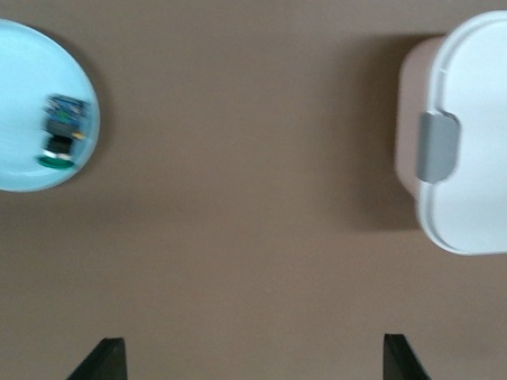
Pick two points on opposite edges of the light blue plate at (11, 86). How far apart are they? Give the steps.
Real size ≈ 18.5 cm
Edge pixels: (11, 21), (11, 190)
Size in the image = 190 - 21 = 169 px
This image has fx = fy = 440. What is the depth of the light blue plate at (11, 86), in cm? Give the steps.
Distance from the camera = focal length × real size / size in the image = 440 × 18.5 / 169 = 48.2 cm
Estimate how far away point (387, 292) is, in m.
0.62
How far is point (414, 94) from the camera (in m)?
0.45
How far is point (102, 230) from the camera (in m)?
0.54
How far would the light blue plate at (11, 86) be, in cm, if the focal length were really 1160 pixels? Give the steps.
Distance from the camera = focal length × real size / size in the image = 1160 × 18.5 / 169 = 127.0 cm
